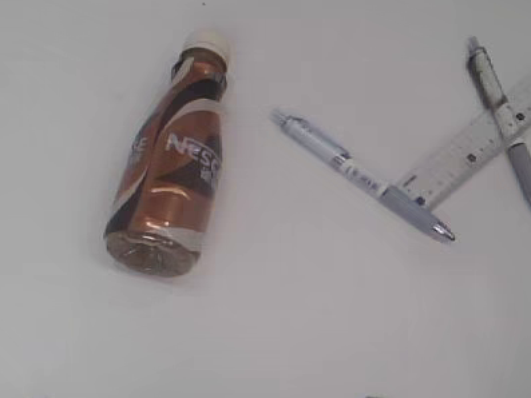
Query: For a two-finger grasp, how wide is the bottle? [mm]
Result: 54
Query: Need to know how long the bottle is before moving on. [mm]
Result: 166
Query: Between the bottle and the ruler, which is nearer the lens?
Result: bottle
